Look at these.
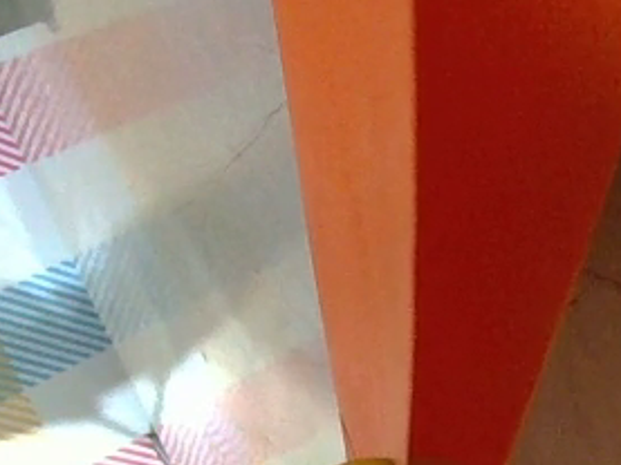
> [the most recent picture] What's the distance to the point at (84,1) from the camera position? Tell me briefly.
The depth of the point at (84,1) is 26.0 cm.
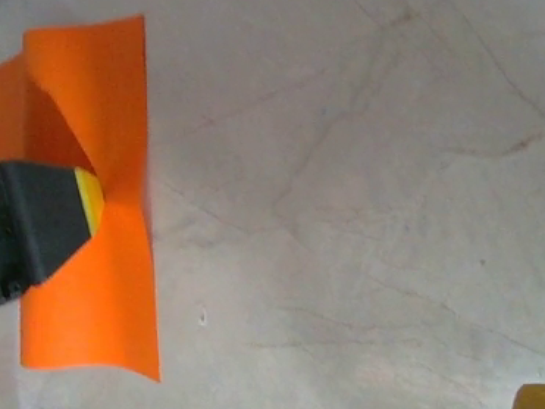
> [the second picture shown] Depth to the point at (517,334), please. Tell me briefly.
The point at (517,334) is at a depth of 18.4 cm.
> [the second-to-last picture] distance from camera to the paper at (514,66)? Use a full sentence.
The distance between the lens and the paper at (514,66) is 6.9 cm.
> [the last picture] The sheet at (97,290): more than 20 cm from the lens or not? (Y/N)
Y
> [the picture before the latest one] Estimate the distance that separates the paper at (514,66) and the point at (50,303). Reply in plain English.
Straight-line distance, the paper at (514,66) to the point at (50,303): 74.7 cm.
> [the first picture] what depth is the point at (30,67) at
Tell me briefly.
The depth at the point at (30,67) is 42.2 cm.
